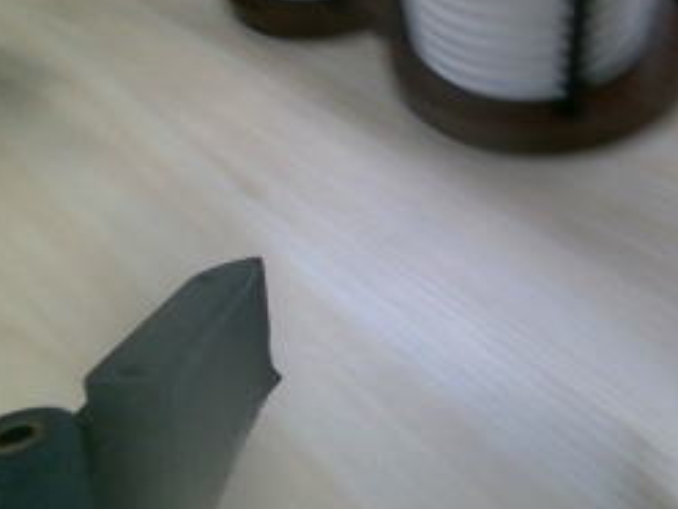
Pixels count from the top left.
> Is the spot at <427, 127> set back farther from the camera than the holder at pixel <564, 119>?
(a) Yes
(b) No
(a) Yes
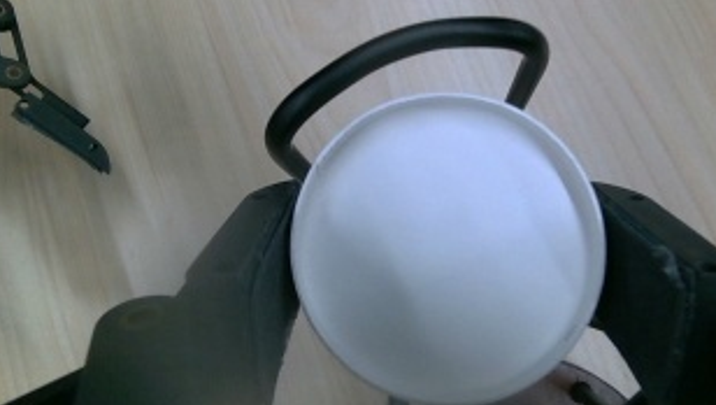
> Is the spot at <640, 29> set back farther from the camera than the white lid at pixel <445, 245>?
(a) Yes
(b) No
(a) Yes
